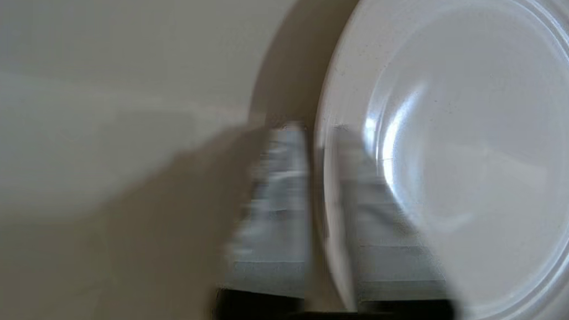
Guess how far the point at [515, 238] is from the lens.
18.6 cm.
What's the distance to the point at [252, 65] from the camera position?
13.9 cm.
Report the depth value at the point at [540, 287].
18.7 cm.
Need depth of the point at [224, 146] from the camera.
13.7 cm.
What's the z-distance of the point at [254, 85] from the camera?
14.0 cm.
how far away is the point at [20, 281] from the camera in this shot
11.6 cm.
How much distance separates the camera from the point at [169, 247]?
13.2 cm.
